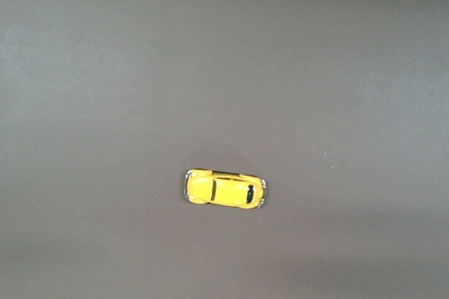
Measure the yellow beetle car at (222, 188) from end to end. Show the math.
Physical size ≈ 11.3 cm
Endpoints: (184, 184), (265, 193)
Size in the image = sqrt((265 - 184)^2 + (193 - 184)^2) = 81 px
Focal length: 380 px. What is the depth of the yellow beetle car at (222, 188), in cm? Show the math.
Depth = focal length * physical size / size in the image = 380 * 11.3 / 81 = 53.0 cm
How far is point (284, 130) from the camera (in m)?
0.53
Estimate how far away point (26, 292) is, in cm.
56.2
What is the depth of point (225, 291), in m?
0.57
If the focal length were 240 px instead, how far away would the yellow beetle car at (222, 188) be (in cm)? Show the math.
Depth = focal length * physical size / size in the image = 240 * 11.3 / 81 = 33.5 cm
